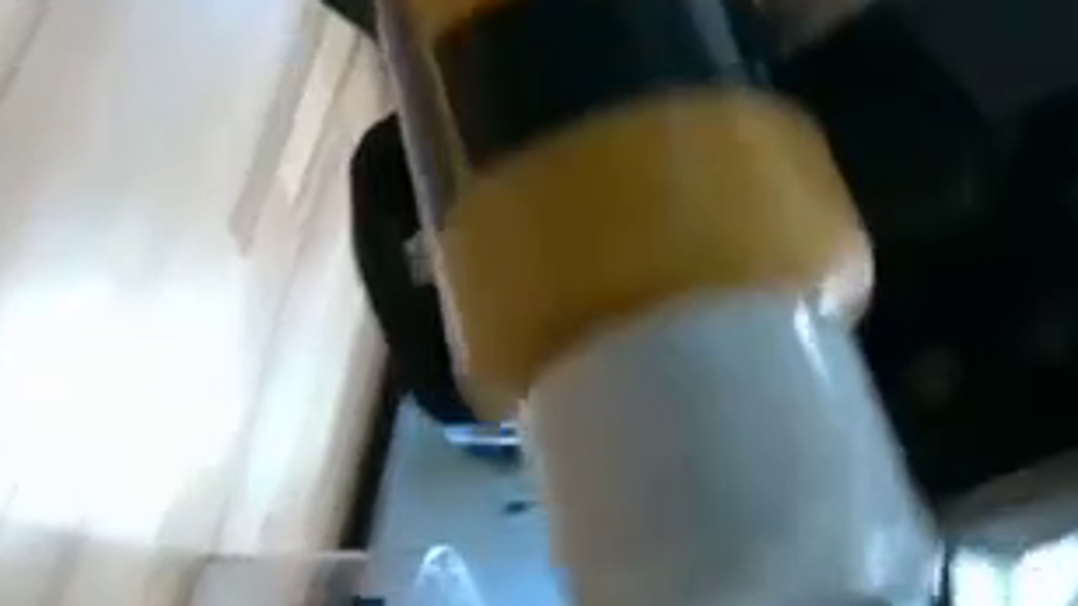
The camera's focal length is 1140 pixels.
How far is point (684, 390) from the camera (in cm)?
7.9
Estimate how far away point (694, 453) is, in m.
0.078
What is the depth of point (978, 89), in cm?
13.5
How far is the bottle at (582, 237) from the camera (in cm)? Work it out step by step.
Physical size ≈ 3.2 cm
Edge pixels: (438, 272), (839, 175)
Apparent size = √((839 − 438)² + (272 − 175)²) = 413 px
Distance from the camera = focal length × physical size / apparent size = 1140 × 3.2 / 413 = 8.8 cm
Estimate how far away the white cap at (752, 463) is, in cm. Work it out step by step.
Physical size ≈ 2.6 cm
Edge pixels: (553, 527), (887, 421)
Apparent size = √((887 − 553)² + (527 − 421)²) = 350 px
Distance from the camera = focal length × physical size / apparent size = 1140 × 2.6 / 350 = 8.5 cm
